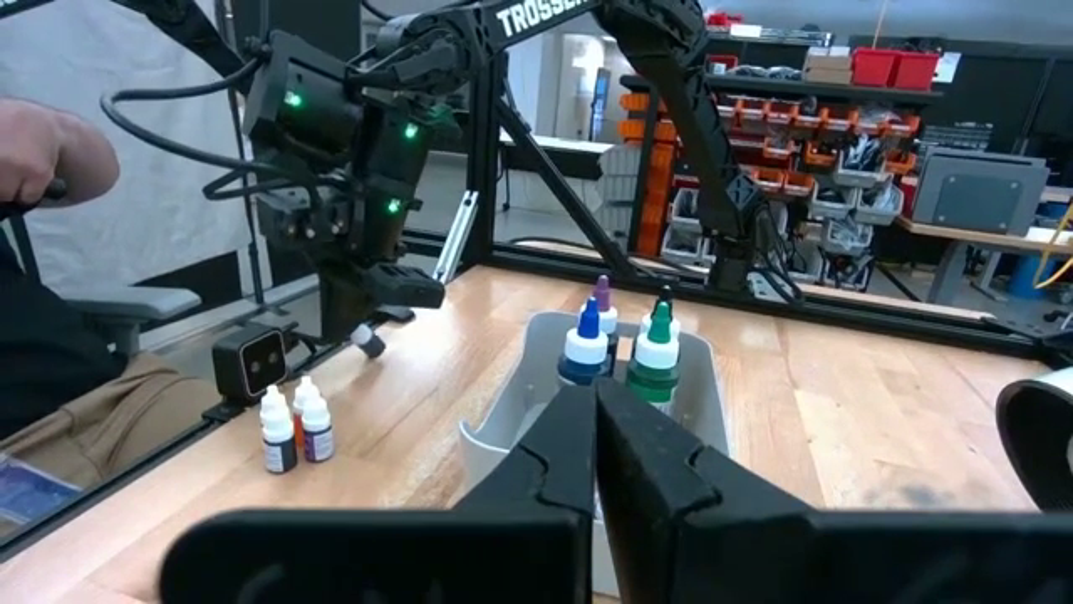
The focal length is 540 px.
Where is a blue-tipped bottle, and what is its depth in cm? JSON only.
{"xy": [582, 361], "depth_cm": 34.8}
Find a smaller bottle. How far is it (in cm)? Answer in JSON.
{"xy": [319, 437], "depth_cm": 35.5}
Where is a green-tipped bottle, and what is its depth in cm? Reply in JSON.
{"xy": [654, 363], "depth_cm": 34.7}
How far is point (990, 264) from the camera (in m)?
3.165
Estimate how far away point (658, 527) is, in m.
0.065
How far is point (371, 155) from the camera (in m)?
0.410
